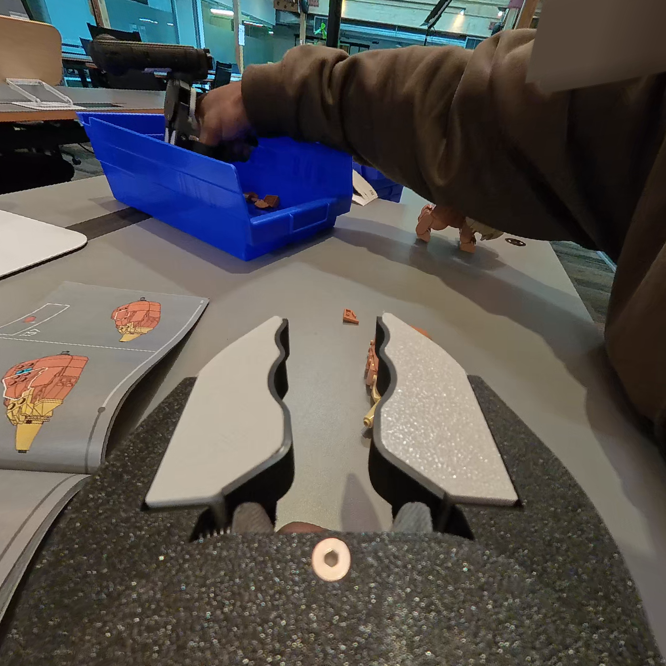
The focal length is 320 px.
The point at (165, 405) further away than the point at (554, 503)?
yes

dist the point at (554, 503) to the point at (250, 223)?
approximately 331 mm

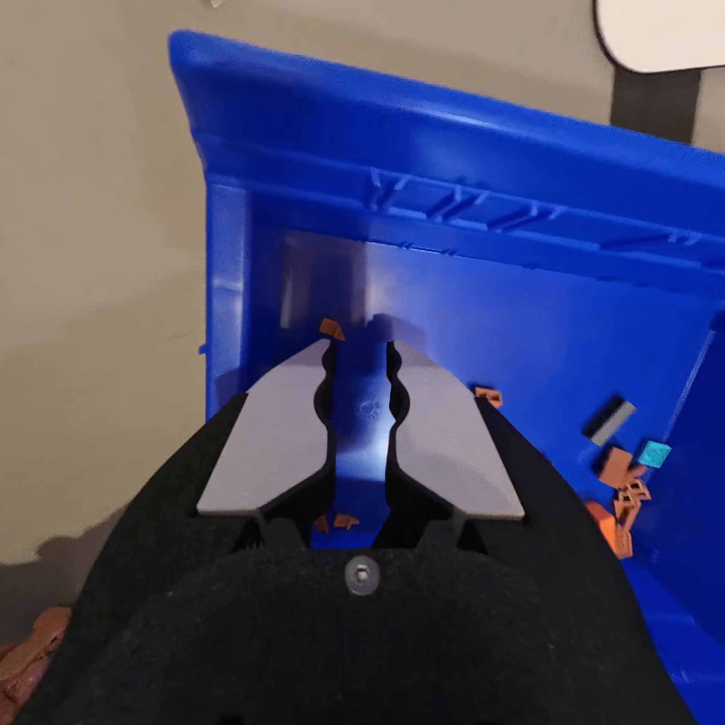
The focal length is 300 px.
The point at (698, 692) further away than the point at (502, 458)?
yes

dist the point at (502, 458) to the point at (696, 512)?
approximately 216 mm

